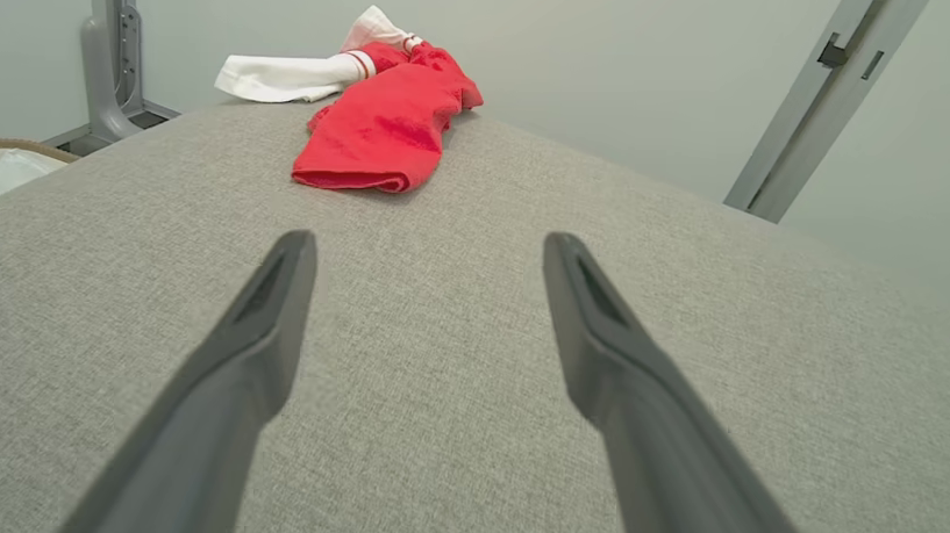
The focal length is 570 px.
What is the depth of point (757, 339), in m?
0.315
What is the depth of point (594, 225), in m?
0.383
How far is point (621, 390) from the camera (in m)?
0.075
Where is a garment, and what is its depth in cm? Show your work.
Location: (372, 149)
Edge pixels: (342, 95), (437, 163)
Apparent size = sqrt((437 - 342)^2 + (163 - 95)^2) = 117 px
True size ≈ 8.2 cm
Distance from the camera = focal length * true size / apparent size = 570 * 8.2 / 117 = 39.9 cm
